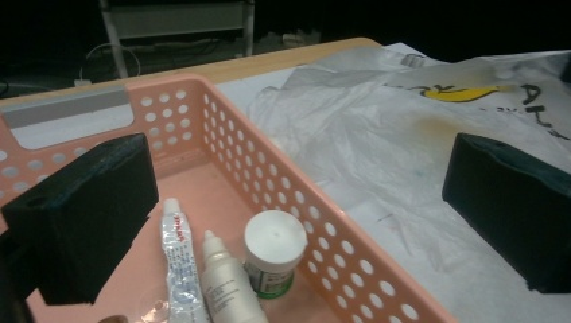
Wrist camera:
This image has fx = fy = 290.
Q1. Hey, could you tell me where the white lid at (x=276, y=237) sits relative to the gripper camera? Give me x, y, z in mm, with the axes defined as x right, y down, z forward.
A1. (-5, 49, 187)

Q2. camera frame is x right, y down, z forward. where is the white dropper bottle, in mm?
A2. (-32, 86, 176)

